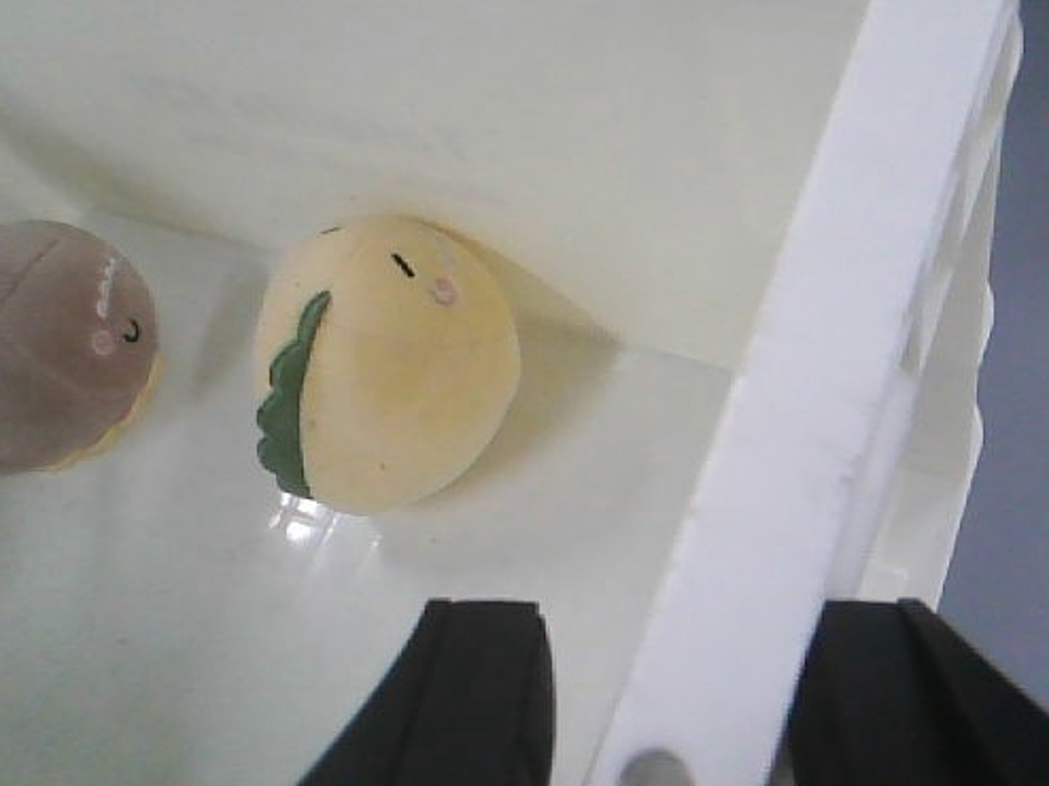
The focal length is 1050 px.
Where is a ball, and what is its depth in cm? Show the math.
Location: (69, 343)
Opposite edges: (77, 228), (77, 459)
Size in the image = 459 - 228 = 231 px
Physical size: about 8.2 cm
Distance from the camera = focal length * physical size / size in the image = 1050 * 8.2 / 231 = 37.3 cm
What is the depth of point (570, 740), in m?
0.336
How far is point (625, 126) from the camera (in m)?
0.241
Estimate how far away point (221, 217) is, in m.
0.363
